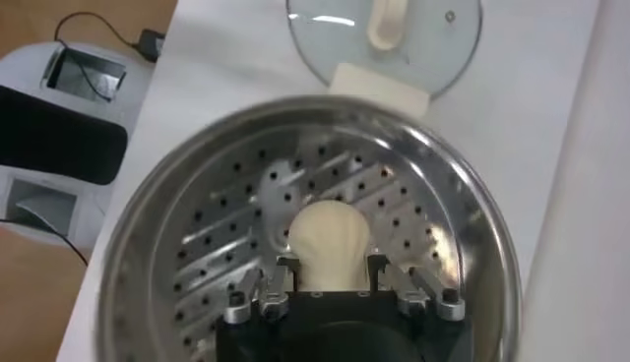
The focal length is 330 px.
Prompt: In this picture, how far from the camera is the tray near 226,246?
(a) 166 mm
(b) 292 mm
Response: (b) 292 mm

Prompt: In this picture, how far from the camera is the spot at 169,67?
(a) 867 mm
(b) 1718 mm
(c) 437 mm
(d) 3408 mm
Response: (c) 437 mm

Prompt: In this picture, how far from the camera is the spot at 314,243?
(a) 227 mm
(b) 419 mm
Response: (a) 227 mm

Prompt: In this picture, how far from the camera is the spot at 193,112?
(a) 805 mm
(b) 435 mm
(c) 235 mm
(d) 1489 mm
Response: (b) 435 mm

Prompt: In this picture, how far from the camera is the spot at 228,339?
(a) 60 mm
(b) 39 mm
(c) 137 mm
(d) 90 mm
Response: (c) 137 mm

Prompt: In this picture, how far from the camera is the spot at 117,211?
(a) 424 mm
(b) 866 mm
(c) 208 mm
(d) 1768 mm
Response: (a) 424 mm

